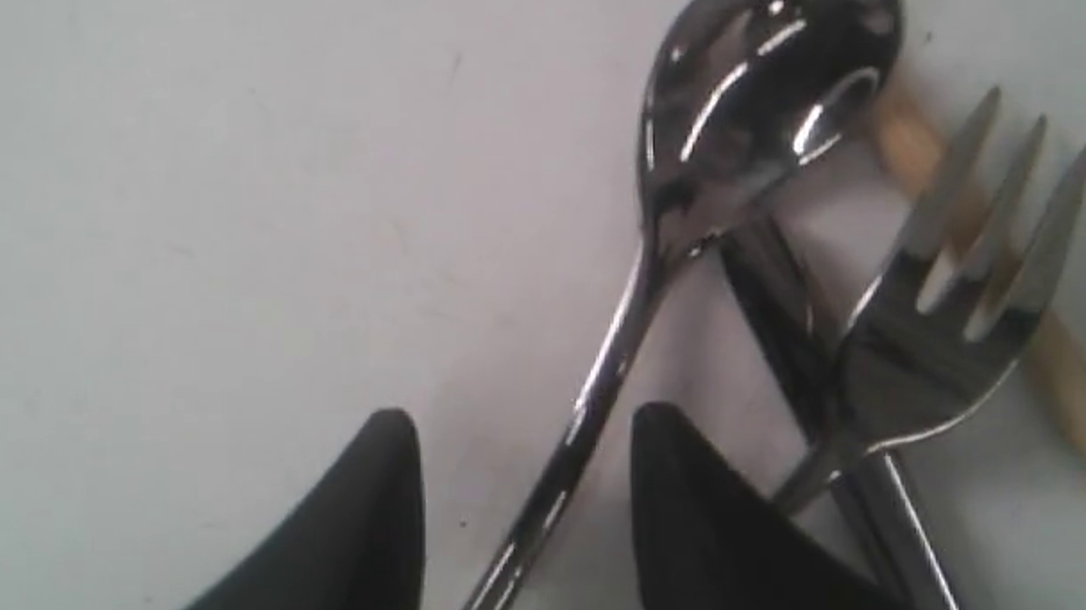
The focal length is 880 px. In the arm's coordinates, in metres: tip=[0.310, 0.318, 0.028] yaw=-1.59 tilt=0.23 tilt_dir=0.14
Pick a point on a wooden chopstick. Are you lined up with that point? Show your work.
Wooden chopstick: pixel (916, 140)
Spot straight below the gripper: (510, 463)
Offset right in the picture ≈ 0.061 m
Offset up in the picture ≈ 0.054 m
Picture right, in the arm's axes = (cos(yaw), sin(yaw)) = (cos(-1.59), sin(-1.59)) = (-0.019, -1.000)
Picture up, in the arm's axes = (-sin(yaw), cos(yaw)) = (1.000, -0.019)
Move = offset right × picture right + offset up × picture up = 0.061 × (-0.019, -1.000) + 0.054 × (1.000, -0.019) = (0.053, -0.062) m
Goal = tip + move = (0.310, 0.318) + (0.053, -0.062) = (0.363, 0.256) m
Distance to move = √(0.053² + (-0.062)²) = 0.082 m
Lined up (within 0.02 m)? 0.082 ≥ 0.02, so no
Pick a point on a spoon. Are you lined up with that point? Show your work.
Spoon: pixel (729, 97)
Spot straight below the gripper: (510, 463)
Offset right in the picture ≈ 0.031 m
Offset up in the picture ≈ 0.060 m
Picture right, in the arm's axes = (cos(yaw), sin(yaw)) = (cos(-1.59), sin(-1.59)) = (-0.019, -1.000)
Picture up, in the arm's axes = (-sin(yaw), cos(yaw)) = (1.000, -0.019)
Move = offset right × picture right + offset up × picture up = 0.031 × (-0.019, -1.000) + 0.060 × (1.000, -0.019) = (0.059, -0.032) m
Goal = tip + move = (0.310, 0.318) + (0.059, -0.032) = (0.369, 0.286) m
Distance to move = √(0.059² + (-0.032)²) = 0.067 m
Lined up (within 0.02 m)? 0.067 ≥ 0.02, so no
